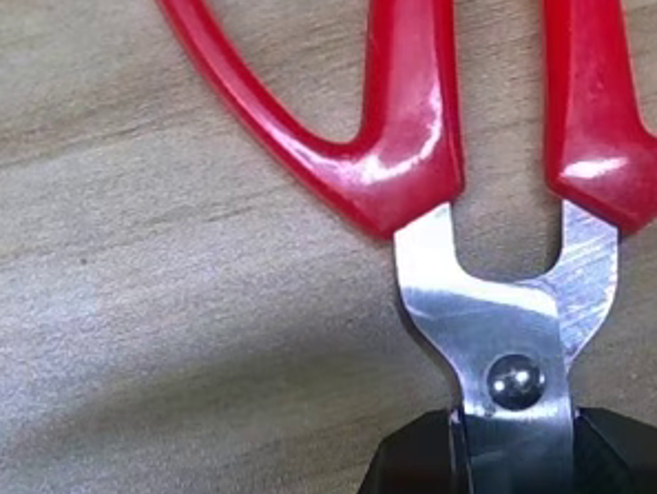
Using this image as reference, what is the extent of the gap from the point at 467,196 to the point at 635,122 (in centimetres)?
2.2

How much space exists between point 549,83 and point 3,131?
64mm

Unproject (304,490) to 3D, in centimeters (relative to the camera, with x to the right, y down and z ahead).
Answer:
(-0.3, 2.9, 10.3)

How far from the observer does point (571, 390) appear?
0.343ft

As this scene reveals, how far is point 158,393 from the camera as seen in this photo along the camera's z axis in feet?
0.34

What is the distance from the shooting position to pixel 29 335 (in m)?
0.10

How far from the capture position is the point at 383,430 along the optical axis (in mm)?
104

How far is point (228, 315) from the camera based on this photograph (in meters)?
0.10

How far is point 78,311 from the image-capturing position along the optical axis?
0.345 feet

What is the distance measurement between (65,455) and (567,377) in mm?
59

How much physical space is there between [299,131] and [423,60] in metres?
0.02

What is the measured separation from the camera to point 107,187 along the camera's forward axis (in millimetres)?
107

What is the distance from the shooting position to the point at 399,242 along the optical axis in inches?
4.02

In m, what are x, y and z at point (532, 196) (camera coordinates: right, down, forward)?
(0.025, -0.006, 0.106)

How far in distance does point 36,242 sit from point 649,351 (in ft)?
0.24

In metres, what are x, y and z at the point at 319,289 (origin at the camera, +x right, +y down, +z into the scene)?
(-0.001, 0.005, 0.106)

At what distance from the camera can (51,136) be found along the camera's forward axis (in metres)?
0.11
